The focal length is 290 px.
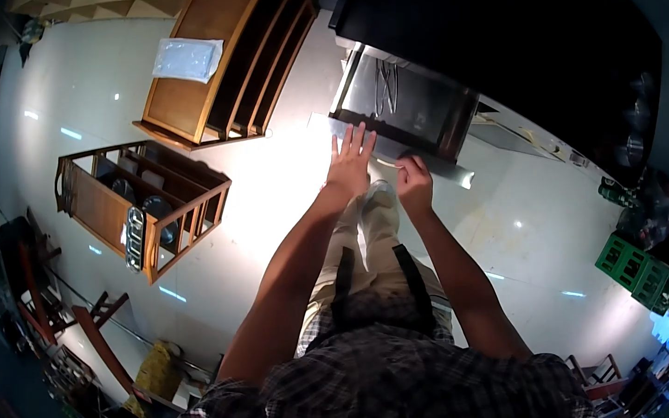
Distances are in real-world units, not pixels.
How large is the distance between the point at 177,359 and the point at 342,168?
2.19 metres

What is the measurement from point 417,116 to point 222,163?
3.607 feet

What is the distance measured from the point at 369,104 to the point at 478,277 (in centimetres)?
48.4

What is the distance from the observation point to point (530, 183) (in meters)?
1.33

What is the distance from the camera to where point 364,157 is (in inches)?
22.06

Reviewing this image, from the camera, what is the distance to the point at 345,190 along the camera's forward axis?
52.3 centimetres

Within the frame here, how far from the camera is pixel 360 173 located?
1.783 feet

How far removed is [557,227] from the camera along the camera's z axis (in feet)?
4.74

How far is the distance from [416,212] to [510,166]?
3.685 feet

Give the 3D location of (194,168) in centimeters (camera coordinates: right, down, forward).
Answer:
(-73.9, -20.2, 135.4)

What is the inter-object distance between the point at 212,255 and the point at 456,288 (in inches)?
58.31

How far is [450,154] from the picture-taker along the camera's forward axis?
0.69 metres

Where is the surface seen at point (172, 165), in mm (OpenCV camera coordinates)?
(-872, -219, 1332)

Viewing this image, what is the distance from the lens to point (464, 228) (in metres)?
1.36

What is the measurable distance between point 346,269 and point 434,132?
1.367ft

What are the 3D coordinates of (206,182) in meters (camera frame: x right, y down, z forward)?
(-0.631, -0.126, 1.287)

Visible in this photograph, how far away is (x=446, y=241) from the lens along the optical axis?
1.581ft

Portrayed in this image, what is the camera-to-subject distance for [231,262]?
1.57 m
